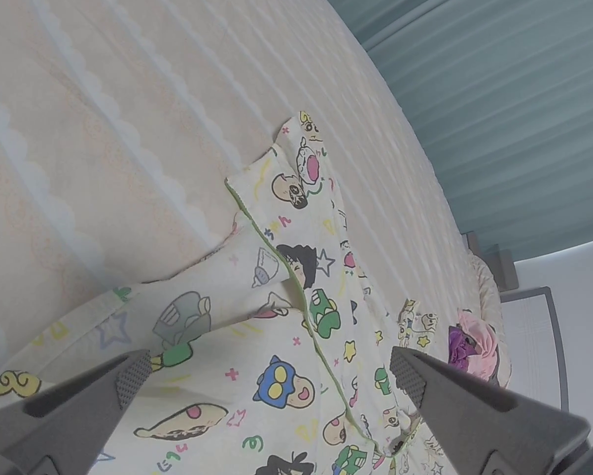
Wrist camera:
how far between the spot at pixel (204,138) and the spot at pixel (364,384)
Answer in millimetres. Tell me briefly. Going straight from the spot at pixel (204,138) to the spot at pixel (364,384) covers 322mm.
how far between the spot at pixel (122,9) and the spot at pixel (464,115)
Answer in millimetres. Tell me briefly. Going straight from the spot at pixel (122,9) to the spot at pixel (464,115) covers 1515mm.
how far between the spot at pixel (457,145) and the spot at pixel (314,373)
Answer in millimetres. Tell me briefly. Going straight from the spot at pixel (457,145) to the spot at pixel (314,373) covers 1524mm.
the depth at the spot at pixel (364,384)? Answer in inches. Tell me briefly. The spot at pixel (364,384) is at a depth of 11.1in.
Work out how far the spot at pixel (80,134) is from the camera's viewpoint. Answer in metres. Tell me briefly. Looking through the camera, the spot at pixel (80,134) is about 0.133m away.
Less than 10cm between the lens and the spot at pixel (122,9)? nope
